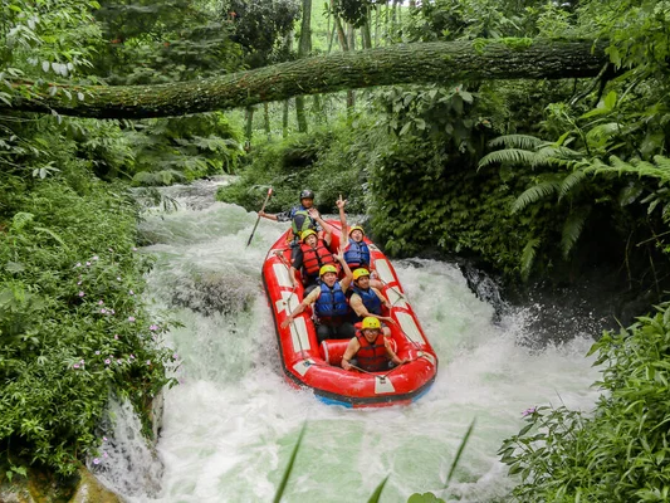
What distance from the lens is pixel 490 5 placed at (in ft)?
21.9

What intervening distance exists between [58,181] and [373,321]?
149 inches

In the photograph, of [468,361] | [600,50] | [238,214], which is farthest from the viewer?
[238,214]

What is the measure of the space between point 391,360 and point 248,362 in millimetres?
1544

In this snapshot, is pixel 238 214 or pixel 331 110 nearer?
pixel 238 214

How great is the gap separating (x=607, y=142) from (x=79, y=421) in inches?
176

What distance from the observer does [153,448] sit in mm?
4074

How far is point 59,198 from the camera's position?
5.26m

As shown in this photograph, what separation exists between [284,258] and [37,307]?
365cm

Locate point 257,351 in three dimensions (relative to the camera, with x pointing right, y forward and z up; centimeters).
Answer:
(-86, 573, -110)

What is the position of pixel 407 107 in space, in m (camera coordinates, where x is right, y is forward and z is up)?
(0.92, 6.52, 1.82)

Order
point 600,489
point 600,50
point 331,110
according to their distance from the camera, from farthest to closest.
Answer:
point 331,110 > point 600,50 > point 600,489

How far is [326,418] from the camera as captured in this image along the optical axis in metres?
4.76

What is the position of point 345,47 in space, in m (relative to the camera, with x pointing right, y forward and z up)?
(0.29, 14.64, 5.78)

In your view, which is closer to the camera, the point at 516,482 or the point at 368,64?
the point at 516,482

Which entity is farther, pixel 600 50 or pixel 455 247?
pixel 455 247

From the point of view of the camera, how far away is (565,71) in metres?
4.99

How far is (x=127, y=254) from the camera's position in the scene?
16.3 feet

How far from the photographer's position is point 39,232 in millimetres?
4471

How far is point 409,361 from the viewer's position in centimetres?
514

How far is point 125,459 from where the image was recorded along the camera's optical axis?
3.63 m

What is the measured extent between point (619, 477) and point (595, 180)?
3.82 m

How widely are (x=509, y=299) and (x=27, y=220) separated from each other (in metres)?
5.35
